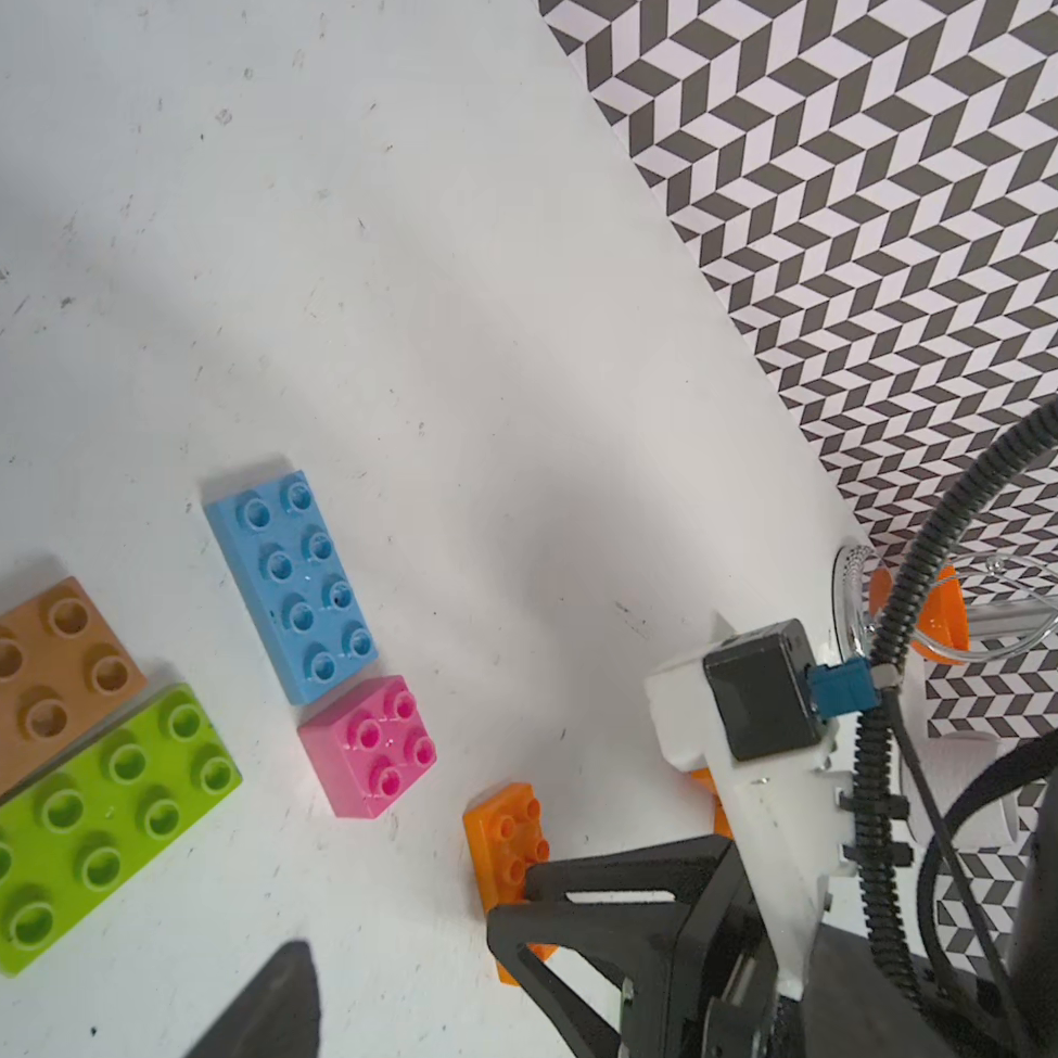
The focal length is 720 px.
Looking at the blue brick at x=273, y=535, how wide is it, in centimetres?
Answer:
I'd put it at 3.4 cm.
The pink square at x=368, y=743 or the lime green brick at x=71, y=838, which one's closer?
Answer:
Closer: the lime green brick
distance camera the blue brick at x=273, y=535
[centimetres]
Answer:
The camera is 23.5 cm from the blue brick at x=273, y=535.
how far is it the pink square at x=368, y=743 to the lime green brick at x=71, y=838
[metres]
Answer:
0.084 m or so.
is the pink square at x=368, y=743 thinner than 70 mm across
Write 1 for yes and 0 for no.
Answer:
1
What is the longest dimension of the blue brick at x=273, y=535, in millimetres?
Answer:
I'd guess 66 mm.
